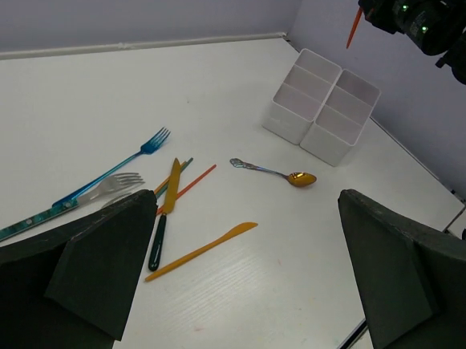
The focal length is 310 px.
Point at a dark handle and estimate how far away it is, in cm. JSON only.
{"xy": [156, 252], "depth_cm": 41.6}
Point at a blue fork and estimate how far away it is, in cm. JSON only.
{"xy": [159, 138], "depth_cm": 55.2}
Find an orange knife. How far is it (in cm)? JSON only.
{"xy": [170, 200], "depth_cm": 47.7}
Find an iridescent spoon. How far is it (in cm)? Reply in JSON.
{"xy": [300, 180], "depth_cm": 58.4}
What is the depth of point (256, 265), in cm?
46.2
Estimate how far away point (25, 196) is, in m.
0.412
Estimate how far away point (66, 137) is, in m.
0.493
